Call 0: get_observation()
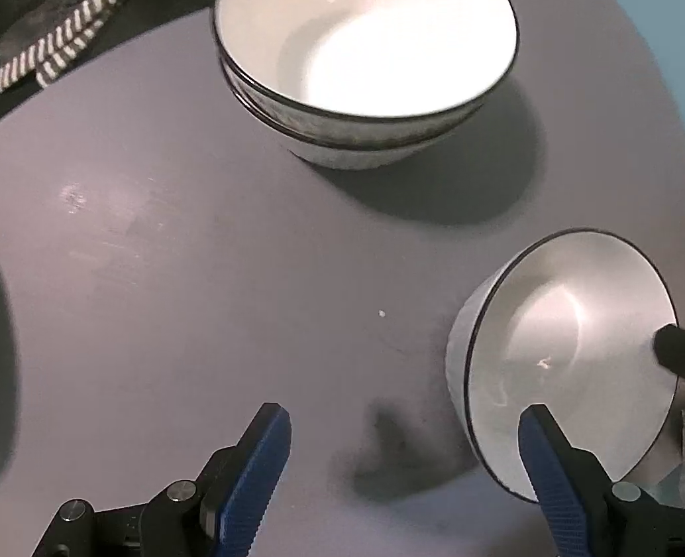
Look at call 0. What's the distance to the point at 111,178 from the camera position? 17.9 centimetres
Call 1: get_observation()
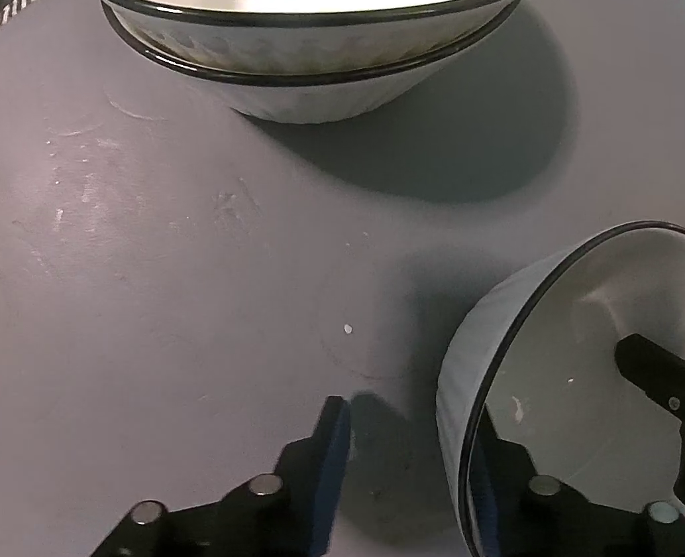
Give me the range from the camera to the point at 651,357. 11.0 centimetres
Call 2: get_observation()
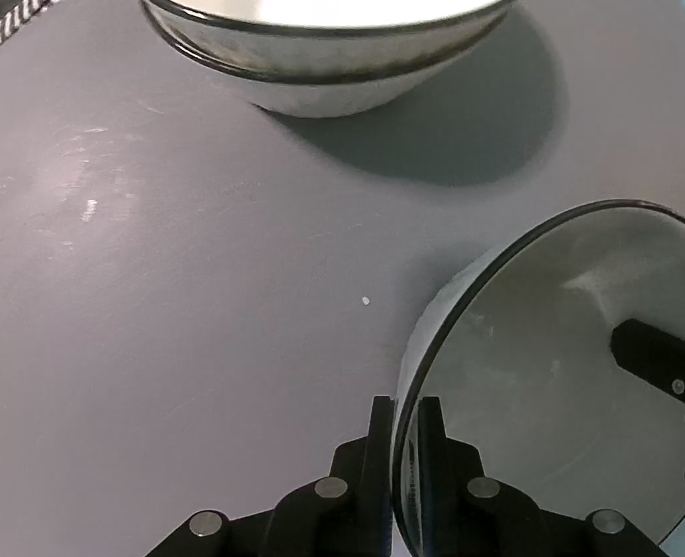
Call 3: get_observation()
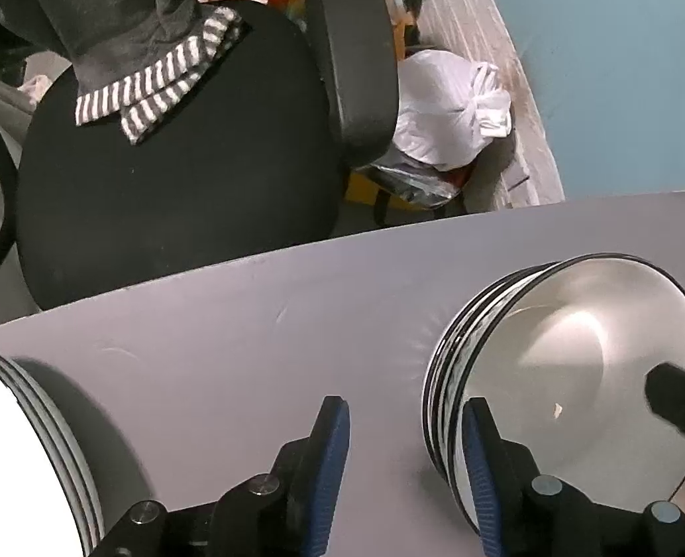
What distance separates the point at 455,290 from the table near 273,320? 9.6 centimetres
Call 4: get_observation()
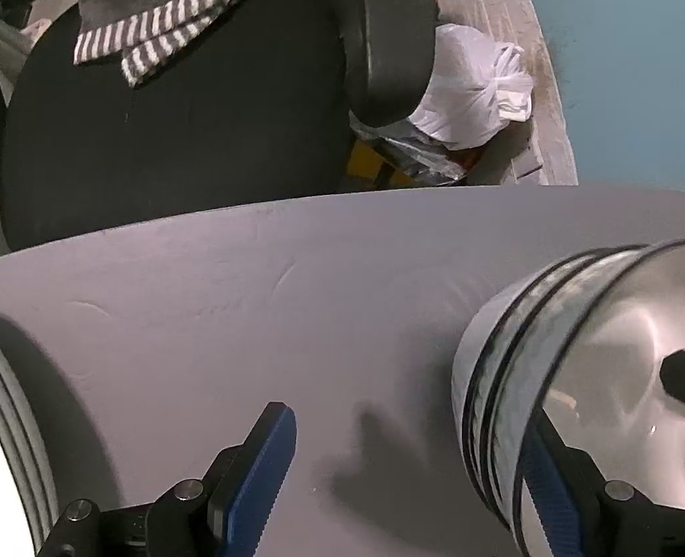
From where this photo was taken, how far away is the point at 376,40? 23.5 centimetres
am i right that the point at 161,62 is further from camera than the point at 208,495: yep
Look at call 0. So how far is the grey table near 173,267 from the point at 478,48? 16.2 centimetres
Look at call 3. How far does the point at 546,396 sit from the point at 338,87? 24.5 centimetres
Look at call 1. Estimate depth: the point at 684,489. 7.1 centimetres
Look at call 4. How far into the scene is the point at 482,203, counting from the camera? 17.6 centimetres
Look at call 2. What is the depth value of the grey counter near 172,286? 13.6 centimetres
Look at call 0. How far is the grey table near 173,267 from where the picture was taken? 17.8 centimetres
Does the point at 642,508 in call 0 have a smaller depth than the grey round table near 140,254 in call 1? yep
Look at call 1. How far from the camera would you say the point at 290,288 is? 12.6 centimetres
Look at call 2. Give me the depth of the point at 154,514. 13.6 centimetres
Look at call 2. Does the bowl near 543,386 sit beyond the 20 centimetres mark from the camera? nope
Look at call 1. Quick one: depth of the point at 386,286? 12.7 centimetres
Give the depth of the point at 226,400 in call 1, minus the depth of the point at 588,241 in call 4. -5.3 centimetres
